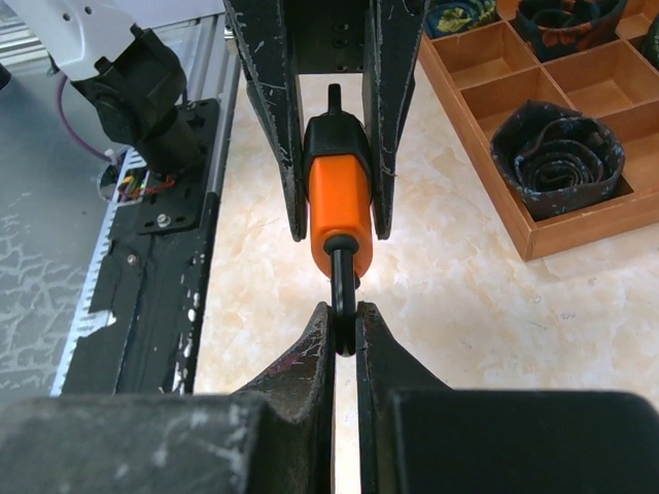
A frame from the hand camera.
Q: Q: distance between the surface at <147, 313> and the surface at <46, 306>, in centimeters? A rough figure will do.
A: ~12 cm.
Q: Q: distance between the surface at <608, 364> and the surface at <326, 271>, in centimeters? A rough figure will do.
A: ~28 cm.
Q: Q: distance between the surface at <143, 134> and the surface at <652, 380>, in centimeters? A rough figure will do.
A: ~48 cm.
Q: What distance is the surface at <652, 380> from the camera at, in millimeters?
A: ~294 mm.
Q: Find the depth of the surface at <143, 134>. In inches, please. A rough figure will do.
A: ~18 in.
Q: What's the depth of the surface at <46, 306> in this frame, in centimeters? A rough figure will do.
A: ~47 cm.
